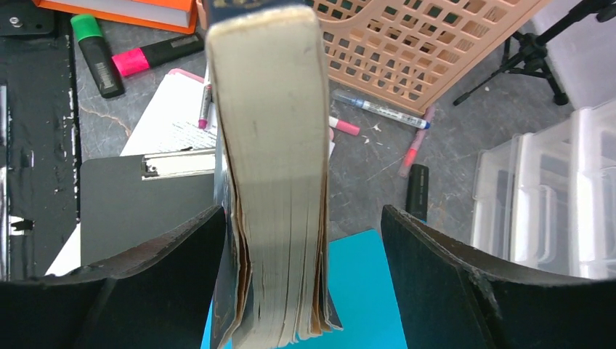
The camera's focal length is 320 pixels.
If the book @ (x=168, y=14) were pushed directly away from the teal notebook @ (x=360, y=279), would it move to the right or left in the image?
left

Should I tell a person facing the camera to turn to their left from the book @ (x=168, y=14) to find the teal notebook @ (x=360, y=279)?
yes

